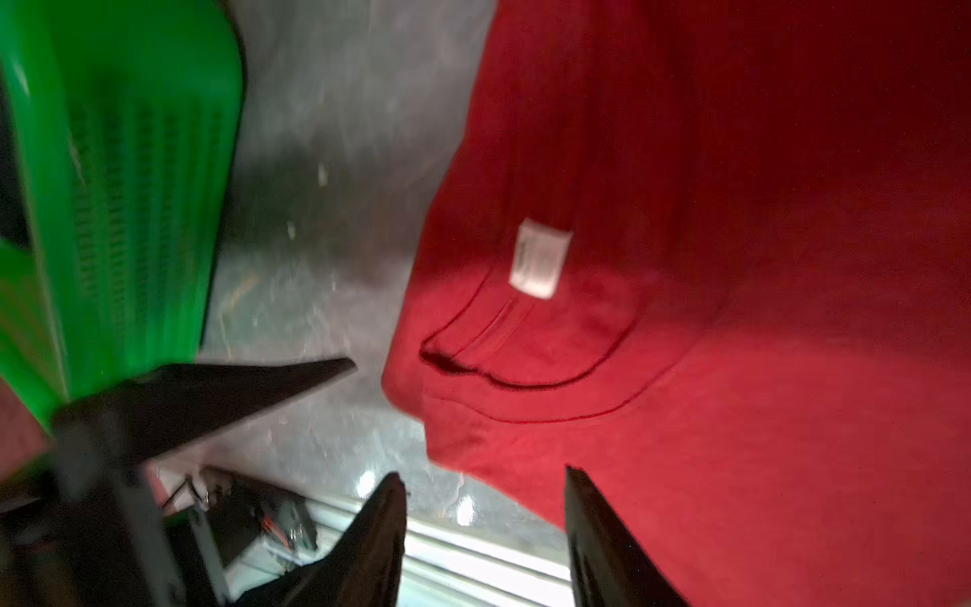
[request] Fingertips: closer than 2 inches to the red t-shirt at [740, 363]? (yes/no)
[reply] no
